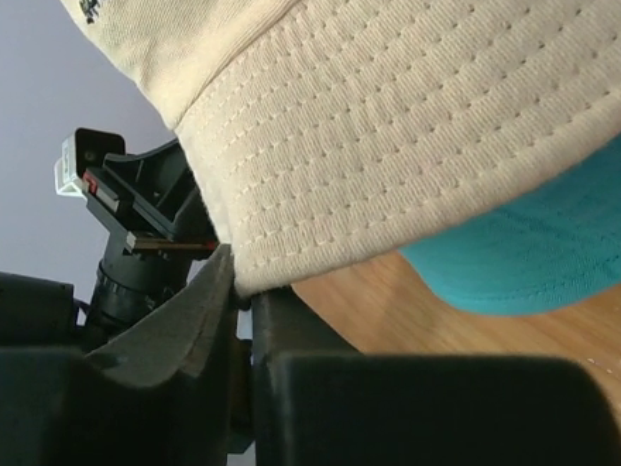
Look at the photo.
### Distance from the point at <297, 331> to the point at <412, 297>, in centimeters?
32.8 cm.

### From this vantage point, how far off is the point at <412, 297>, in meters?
0.408 m.

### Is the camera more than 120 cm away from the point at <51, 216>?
No.

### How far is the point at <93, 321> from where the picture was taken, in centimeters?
35.0 cm.

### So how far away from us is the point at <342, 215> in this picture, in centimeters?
11.0 cm.

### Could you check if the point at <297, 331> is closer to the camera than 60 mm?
No.

